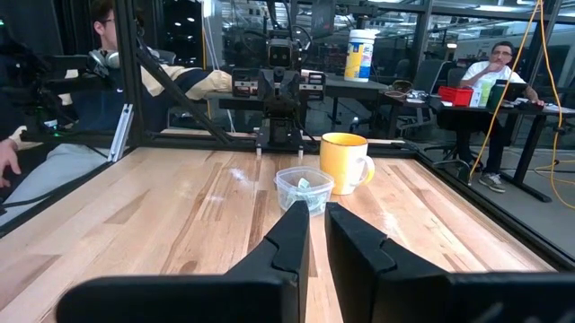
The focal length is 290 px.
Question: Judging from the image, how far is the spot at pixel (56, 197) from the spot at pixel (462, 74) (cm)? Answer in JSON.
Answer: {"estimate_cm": 306.1}

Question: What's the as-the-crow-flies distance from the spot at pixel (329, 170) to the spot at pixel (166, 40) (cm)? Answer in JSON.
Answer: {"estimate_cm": 337.2}

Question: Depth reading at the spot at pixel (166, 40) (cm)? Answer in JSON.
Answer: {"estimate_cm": 324.3}

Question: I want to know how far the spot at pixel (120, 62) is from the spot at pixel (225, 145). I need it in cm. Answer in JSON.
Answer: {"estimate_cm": 30.9}

